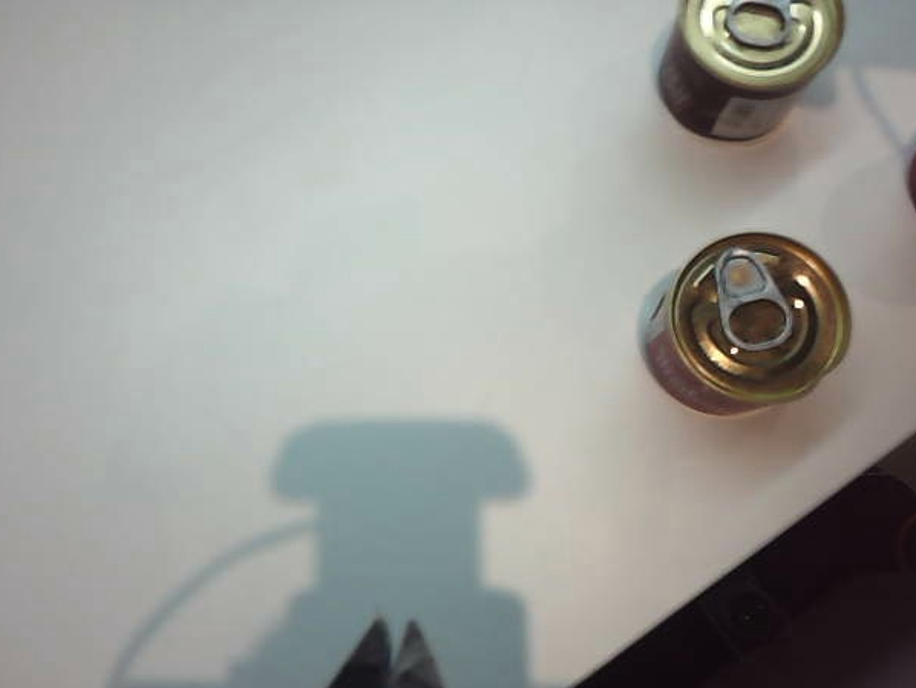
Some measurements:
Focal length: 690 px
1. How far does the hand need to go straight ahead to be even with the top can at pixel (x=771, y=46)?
7.4 inches
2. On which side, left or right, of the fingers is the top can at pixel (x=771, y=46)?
Right
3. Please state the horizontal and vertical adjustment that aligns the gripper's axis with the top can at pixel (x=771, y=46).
Right 4.3 inches, then up 2.4 inches
